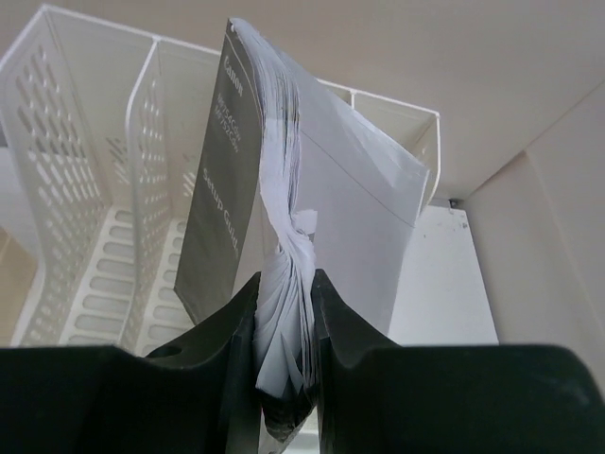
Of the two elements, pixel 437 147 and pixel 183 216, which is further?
pixel 183 216

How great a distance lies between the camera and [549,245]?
502mm

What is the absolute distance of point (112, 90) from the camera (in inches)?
12.42

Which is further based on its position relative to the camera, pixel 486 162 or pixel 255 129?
pixel 486 162

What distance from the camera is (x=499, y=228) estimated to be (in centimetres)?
59.6

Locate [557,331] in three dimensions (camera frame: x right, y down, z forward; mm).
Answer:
(326, 131, 476)

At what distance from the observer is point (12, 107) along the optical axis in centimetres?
25.4

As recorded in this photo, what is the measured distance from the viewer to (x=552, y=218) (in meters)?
0.502

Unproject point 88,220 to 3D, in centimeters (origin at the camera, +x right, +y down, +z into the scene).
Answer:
(-25.0, -1.0, 42.8)

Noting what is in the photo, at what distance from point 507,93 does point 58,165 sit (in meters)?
0.505

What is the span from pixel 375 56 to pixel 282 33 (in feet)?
0.352

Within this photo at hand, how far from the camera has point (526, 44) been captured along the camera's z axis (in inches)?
15.90

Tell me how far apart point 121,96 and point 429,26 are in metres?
0.311

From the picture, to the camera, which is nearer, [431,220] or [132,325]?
[132,325]

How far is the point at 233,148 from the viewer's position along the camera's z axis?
0.597 feet

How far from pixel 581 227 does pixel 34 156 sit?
58.8 centimetres

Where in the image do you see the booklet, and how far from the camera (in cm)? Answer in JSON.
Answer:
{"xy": [241, 189], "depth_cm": 17.8}

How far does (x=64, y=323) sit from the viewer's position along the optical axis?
410 mm
